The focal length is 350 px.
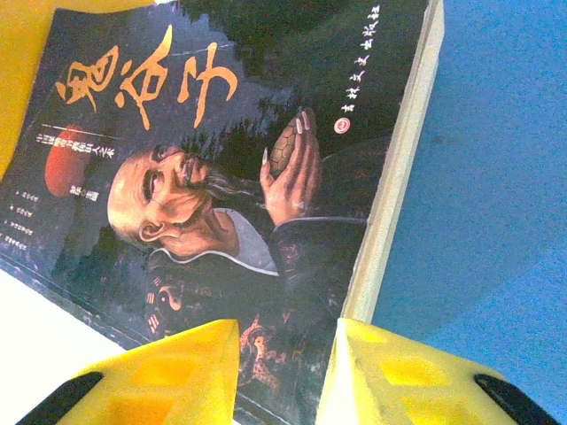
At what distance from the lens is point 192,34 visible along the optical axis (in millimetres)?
150

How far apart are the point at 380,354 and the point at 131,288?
101 mm

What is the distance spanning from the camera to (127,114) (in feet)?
0.52

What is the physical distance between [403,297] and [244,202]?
2.79 inches

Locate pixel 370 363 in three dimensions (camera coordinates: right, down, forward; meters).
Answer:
(0.017, 0.029, 0.068)

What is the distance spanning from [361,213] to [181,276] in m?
0.07

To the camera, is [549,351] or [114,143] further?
[114,143]

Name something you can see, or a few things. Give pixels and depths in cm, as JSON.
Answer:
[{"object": "blue board", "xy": [496, 177], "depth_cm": 13.1}]

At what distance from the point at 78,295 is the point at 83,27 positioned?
144mm

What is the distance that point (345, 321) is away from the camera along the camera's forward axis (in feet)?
0.28

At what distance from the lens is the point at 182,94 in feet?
0.48

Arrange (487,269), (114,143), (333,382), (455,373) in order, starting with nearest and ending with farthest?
(455,373) → (333,382) → (487,269) → (114,143)

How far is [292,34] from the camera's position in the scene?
126 millimetres

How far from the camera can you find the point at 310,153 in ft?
0.37

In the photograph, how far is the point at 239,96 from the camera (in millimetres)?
131

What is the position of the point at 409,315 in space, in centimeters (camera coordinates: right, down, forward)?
(4.8, 3.9, 13.0)

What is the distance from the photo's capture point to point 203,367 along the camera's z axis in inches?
2.60

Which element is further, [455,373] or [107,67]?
[107,67]
